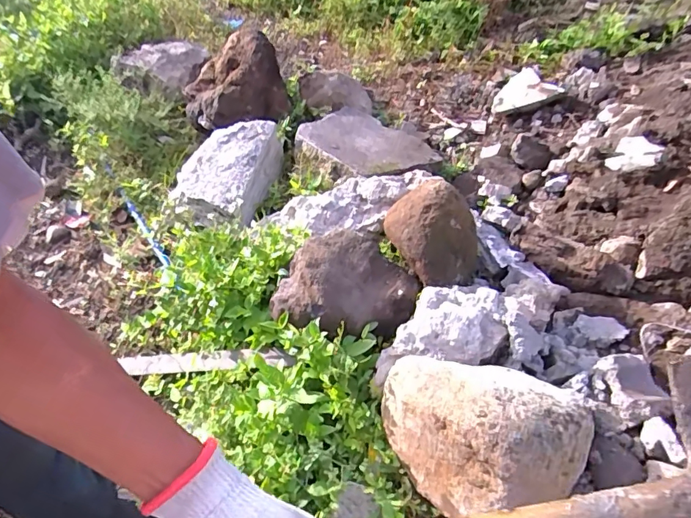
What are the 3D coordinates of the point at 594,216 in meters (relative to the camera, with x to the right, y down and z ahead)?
(0.651, -0.111, 1.271)

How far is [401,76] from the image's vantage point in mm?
1998

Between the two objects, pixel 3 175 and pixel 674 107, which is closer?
pixel 3 175

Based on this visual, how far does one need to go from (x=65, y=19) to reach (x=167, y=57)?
560 millimetres

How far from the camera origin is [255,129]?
4.762ft

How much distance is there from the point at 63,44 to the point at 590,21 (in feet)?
6.99

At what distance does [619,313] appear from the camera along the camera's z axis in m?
1.04

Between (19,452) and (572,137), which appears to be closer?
(19,452)

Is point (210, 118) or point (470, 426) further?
point (210, 118)

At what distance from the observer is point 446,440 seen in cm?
74.6

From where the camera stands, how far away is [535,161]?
1.48 metres

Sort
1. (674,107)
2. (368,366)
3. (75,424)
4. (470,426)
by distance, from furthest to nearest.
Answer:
(674,107) > (368,366) > (470,426) > (75,424)

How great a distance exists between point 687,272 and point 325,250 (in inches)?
30.92

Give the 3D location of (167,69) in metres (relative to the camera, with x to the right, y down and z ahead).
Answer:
(-0.723, -0.769, 1.882)

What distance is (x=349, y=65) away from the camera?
209.9cm

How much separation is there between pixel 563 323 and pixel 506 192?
0.48 m

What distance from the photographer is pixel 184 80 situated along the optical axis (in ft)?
6.49

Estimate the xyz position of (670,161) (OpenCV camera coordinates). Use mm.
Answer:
(866, -260, 1306)

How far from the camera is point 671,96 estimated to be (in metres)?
1.50

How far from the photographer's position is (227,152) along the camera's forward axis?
1.40 meters

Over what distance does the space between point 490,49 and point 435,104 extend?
342 mm

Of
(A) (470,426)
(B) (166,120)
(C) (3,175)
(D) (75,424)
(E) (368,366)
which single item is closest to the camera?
(C) (3,175)

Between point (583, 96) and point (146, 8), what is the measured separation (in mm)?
1865
